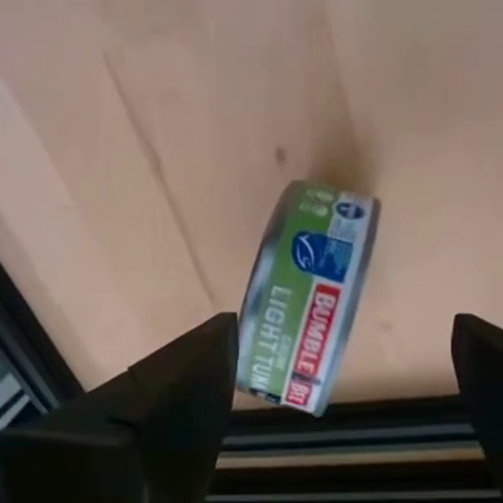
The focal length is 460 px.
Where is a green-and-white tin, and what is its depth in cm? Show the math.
Location: (306, 281)
Opposite edges: (273, 402), (331, 189)
Apparent span = √((331 - 273)² + (402 - 189)²) = 221 px
Actual span ≈ 7.5 cm
Distance = focal length · actual span / apparent span = 460 · 7.5 / 221 = 15.6 cm
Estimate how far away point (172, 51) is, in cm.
18.3
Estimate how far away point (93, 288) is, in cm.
25.3
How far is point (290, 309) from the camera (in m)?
0.14
